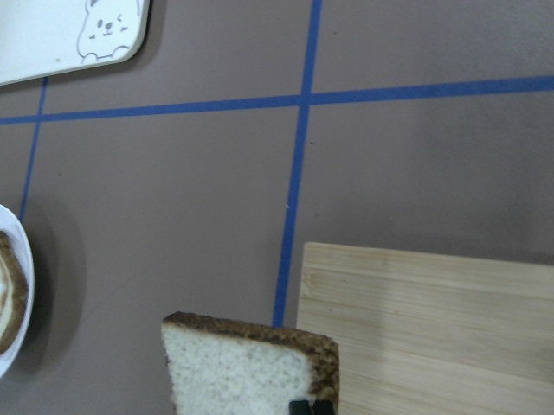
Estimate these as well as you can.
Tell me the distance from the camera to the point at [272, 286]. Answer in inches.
13
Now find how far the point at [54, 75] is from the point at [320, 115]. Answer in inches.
16
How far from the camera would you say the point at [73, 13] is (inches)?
21
